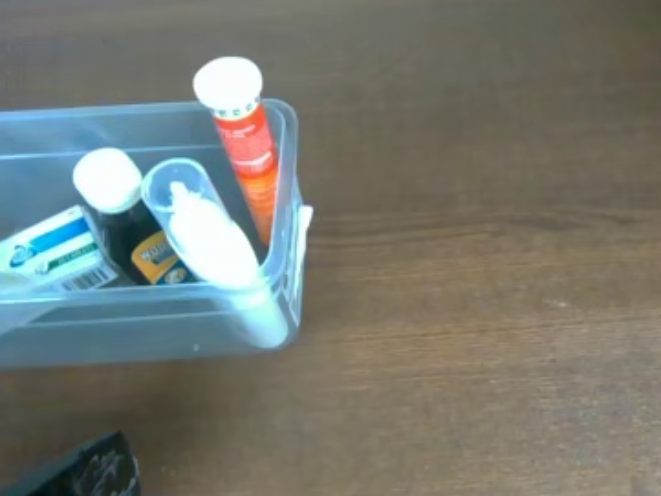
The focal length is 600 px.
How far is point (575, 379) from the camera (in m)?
0.367
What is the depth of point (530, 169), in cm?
45.9
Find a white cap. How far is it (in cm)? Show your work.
Position in the image: (105, 169)
Endpoints: (84, 156), (132, 204)
Size in pixels = sqrt((132 - 84)^2 + (204 - 156)^2) = 68 px
Real size: about 3.5 cm
Depth = focal length * real size / size in pixels = 600 * 3.5 / 68 = 30.9 cm
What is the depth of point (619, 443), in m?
0.345
